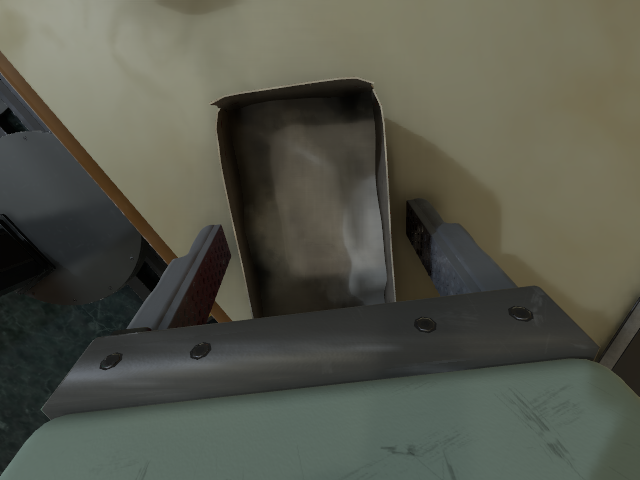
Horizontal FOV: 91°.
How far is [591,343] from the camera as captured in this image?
61mm

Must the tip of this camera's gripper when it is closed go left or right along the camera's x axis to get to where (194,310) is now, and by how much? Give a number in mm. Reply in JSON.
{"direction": "left", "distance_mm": 44}

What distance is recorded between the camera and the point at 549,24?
160 millimetres

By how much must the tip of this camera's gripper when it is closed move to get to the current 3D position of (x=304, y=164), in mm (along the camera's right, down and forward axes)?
(-4, -27, -27)

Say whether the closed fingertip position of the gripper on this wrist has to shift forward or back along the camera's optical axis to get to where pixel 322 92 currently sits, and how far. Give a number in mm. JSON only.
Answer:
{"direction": "back", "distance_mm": 35}

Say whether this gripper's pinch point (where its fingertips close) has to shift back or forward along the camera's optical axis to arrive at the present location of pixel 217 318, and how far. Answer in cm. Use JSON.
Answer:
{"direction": "forward", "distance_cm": 4.8}

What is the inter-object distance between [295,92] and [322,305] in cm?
9.8

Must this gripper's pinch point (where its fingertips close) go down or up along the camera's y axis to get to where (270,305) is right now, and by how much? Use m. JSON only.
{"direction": "down", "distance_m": 0.039}

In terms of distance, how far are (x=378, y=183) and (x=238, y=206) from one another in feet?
0.213

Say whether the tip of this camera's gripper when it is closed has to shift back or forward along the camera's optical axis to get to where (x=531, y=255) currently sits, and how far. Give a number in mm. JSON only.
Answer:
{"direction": "forward", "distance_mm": 28}

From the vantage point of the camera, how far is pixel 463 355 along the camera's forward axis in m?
0.062

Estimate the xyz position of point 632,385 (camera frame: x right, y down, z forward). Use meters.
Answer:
(0.199, 0.093, 0.202)

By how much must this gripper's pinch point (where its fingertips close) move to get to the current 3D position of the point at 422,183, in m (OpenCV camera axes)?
(0.061, -0.027, 0.017)

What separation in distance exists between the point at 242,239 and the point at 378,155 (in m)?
0.070

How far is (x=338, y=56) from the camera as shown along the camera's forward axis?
0.537ft

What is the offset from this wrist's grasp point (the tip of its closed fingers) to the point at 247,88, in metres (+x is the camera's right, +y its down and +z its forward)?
(-0.036, -0.075, 0.004)

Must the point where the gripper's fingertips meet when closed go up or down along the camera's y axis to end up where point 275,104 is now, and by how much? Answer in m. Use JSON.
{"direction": "up", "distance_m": 0.049}

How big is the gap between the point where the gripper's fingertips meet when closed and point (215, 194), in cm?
6.4

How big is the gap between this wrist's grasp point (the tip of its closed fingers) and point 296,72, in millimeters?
83

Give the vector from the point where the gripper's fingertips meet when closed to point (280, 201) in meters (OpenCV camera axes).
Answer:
(-0.016, -0.012, -0.019)
